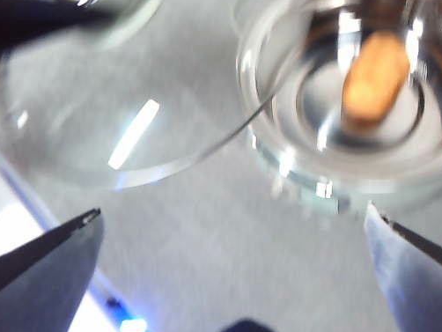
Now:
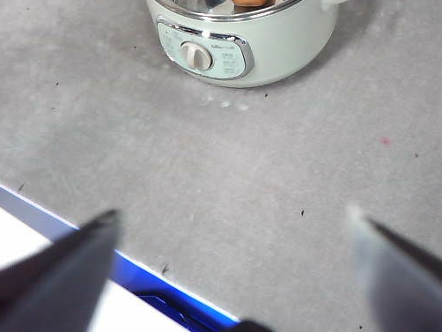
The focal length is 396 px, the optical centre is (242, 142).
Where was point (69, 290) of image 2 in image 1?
on the gripper
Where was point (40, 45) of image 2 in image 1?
[125, 78]
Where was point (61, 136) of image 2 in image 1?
[131, 201]
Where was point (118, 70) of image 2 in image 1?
[199, 134]
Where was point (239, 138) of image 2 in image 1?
[313, 264]
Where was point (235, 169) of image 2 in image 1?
[301, 302]
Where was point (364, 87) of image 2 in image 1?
out of view
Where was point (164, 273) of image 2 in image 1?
out of view
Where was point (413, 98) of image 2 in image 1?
out of view
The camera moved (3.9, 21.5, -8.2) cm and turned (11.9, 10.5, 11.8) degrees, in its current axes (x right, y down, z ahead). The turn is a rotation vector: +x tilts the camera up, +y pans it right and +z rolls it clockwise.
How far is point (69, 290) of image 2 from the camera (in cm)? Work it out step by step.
Same point in image 1: it moves with the camera, so can't triangulate
Estimated depth ≈ 9.7 cm
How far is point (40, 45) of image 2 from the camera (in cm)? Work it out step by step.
Same point in image 1: (125, 78)
Lens distortion: small
Corrected for the turn = (125, 78) rotated by (-11.9, -10.5, -11.8) degrees = (39, 194)
Shift in y = 194 − 45 = 149 px
Pixels from centre = 194 − 142 = 52 px
Depth = (focal length × move down − pixels from centre × move ahead) / shift = (396 × 21.5 − 52 × (-8.2)) / 149 = (8514 − (-426.4)) / 149 = 8940.4 / 149 = 60.0 cm
